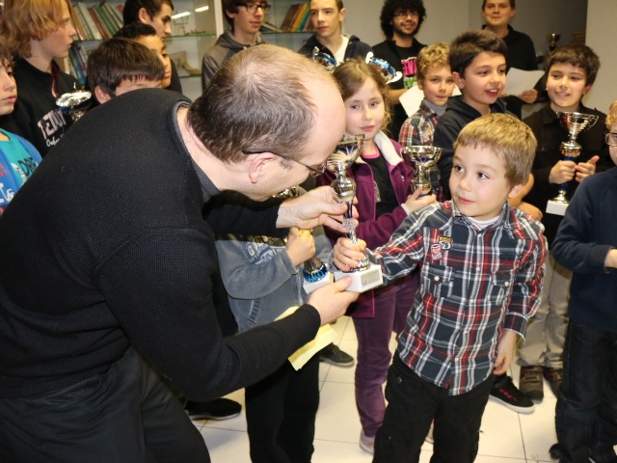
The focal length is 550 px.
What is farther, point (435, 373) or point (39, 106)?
point (39, 106)

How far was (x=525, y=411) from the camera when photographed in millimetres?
2442

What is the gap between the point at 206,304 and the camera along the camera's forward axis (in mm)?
1066

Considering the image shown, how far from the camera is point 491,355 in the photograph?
1.70 metres

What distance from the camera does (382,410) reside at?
2.23m

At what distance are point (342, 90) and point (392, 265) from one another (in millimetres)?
759

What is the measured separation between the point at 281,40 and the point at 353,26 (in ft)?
2.54

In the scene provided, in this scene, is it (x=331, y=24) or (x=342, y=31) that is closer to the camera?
(x=331, y=24)

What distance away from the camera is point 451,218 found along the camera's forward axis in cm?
164

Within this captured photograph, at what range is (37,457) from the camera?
1202 mm

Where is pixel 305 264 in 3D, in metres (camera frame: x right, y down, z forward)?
(-0.01, 0.10, 1.69)

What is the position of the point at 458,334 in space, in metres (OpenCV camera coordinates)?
(0.44, 0.30, 1.64)

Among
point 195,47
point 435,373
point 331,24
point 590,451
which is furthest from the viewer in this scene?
point 195,47

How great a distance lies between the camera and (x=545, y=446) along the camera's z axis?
2.24 meters

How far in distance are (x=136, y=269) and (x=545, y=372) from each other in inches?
90.5

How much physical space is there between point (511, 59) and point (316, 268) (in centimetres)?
259

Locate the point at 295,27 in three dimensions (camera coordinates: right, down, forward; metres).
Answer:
(-0.11, -1.75, 4.74)

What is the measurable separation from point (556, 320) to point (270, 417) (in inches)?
62.0

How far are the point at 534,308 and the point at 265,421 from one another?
906 mm

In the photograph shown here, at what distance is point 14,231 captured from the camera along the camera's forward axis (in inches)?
42.7

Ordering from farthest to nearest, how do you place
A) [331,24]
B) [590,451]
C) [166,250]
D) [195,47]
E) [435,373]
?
[195,47], [331,24], [590,451], [435,373], [166,250]

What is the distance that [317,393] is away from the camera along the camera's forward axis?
180cm
